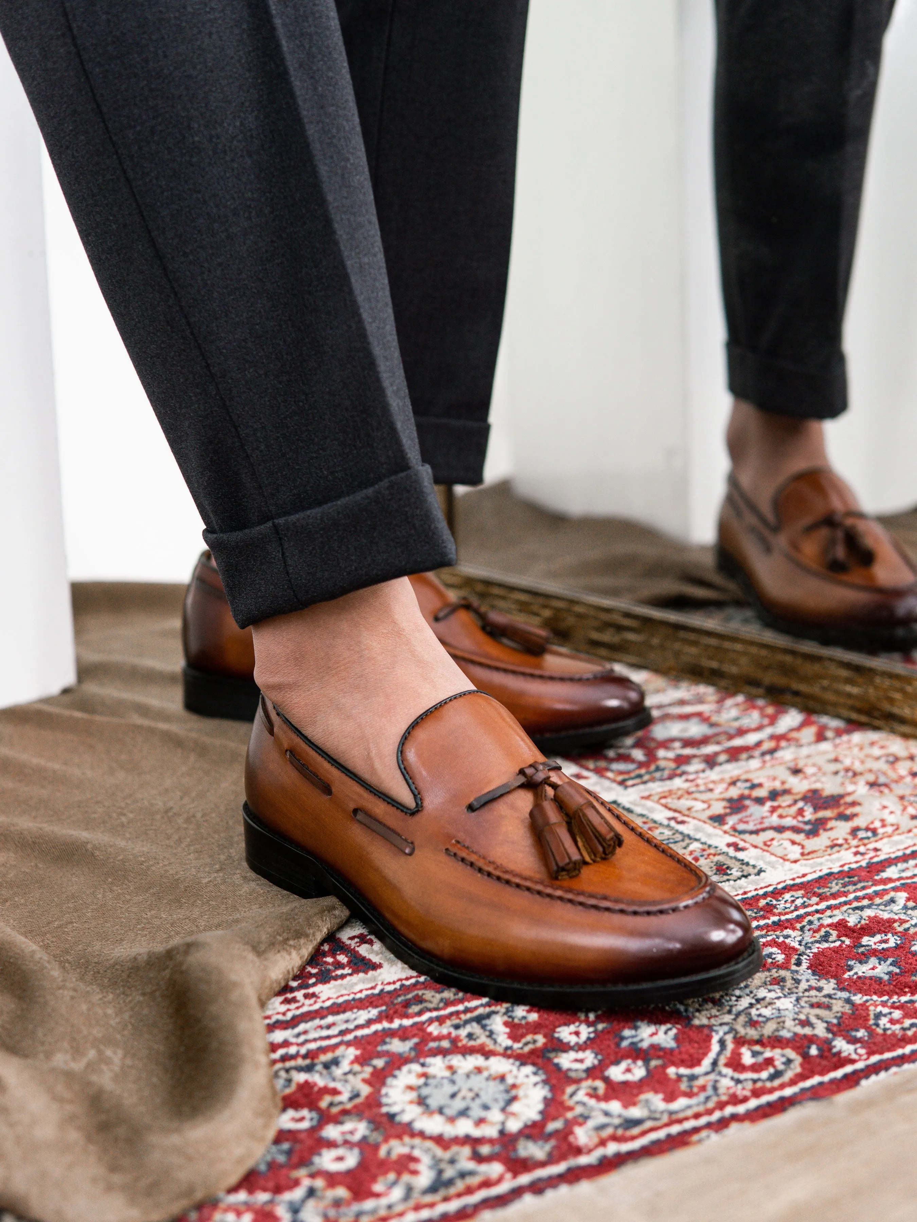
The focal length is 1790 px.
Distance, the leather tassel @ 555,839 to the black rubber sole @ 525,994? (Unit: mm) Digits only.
77
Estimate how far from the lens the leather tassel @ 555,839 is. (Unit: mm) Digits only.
870
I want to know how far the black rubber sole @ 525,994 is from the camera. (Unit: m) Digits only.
0.871
